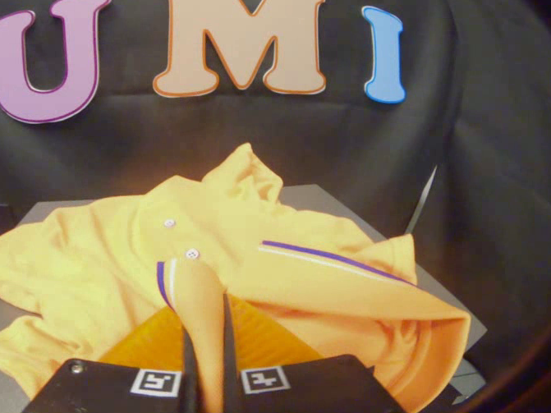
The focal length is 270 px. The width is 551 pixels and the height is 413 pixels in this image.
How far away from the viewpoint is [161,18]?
1.012 ft

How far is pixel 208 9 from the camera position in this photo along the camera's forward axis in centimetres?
31.9

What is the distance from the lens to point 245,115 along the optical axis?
460 mm

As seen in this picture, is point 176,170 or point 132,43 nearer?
point 132,43

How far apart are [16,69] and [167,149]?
37.5cm

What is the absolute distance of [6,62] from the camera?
23.2cm

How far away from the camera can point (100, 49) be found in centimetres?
30.5

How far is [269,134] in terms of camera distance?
498 mm

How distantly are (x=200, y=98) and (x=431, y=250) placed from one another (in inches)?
38.24

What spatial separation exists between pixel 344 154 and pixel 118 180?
0.486 metres

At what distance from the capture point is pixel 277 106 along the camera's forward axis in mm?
469

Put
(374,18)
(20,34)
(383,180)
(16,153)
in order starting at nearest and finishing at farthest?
(20,34), (16,153), (374,18), (383,180)

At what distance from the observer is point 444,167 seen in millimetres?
795

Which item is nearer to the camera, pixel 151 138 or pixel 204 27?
pixel 204 27

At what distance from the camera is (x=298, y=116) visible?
0.496 metres

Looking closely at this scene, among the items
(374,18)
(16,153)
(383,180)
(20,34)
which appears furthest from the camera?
(383,180)

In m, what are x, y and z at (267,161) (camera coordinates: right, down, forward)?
(-0.015, -0.103, 0.533)

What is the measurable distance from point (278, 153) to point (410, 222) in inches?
26.45

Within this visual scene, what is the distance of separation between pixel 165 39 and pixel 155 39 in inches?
0.67

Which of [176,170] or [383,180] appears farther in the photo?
[383,180]

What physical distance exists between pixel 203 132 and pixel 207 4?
0.272 meters

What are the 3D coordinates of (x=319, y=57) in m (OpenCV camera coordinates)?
(0.103, -0.320, 0.439)

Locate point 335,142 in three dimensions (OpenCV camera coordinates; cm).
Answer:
(13.4, -15.4, 56.1)
